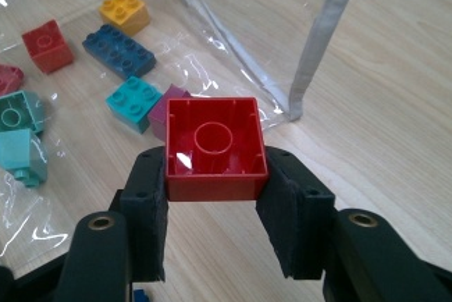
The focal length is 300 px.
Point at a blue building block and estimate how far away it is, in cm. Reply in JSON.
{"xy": [117, 50], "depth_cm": 25.4}
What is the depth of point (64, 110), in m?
0.251
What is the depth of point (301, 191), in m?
0.074
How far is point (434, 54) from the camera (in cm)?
25.4
